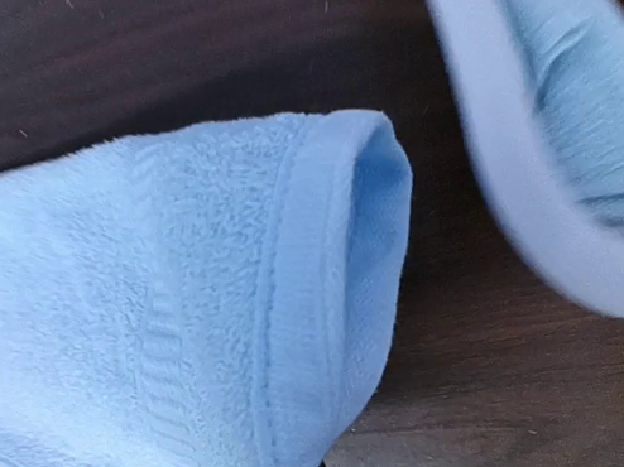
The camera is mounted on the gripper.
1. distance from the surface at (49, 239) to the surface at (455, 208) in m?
0.179
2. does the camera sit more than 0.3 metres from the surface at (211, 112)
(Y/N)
N
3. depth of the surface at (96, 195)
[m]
0.171
